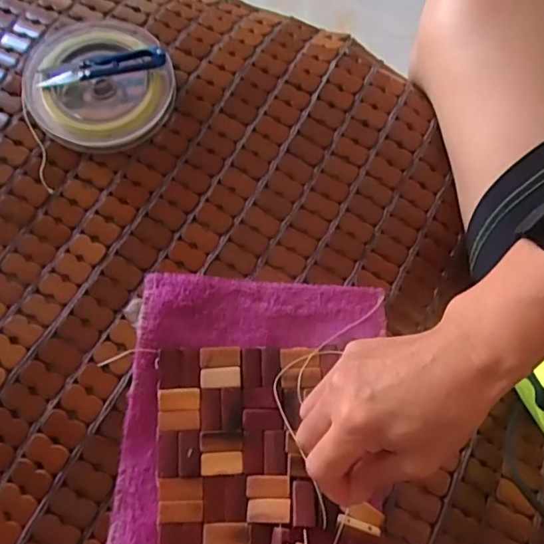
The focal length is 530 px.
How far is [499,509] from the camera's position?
14.41 inches

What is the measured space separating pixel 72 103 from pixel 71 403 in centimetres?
25.1

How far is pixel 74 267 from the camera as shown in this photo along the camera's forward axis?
0.390 m

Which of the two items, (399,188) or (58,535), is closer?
(58,535)

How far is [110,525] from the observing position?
1.094ft

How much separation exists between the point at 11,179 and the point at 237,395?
0.240 metres

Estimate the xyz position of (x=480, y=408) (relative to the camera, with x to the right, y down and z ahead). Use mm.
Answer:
(106, 69, 269)

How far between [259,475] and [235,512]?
26 millimetres

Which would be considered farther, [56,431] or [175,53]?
[175,53]

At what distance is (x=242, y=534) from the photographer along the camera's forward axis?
12.96 inches

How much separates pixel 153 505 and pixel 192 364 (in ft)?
0.301

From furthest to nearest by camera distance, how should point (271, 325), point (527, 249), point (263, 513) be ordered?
point (271, 325) > point (263, 513) > point (527, 249)

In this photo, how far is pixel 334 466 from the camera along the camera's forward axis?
0.934 ft

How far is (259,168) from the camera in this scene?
1.392 feet

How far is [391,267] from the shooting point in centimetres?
41.5

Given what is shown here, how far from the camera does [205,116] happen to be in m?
0.432

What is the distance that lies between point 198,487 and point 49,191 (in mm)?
245

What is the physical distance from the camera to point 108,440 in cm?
35.0

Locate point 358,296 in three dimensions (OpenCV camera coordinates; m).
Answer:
(0.064, 0.019, 0.391)

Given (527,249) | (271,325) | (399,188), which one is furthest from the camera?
(399,188)

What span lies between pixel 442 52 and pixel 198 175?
210 mm

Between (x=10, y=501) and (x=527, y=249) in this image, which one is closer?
(x=527, y=249)

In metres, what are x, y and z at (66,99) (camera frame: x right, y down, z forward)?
(-0.173, -0.146, 0.444)
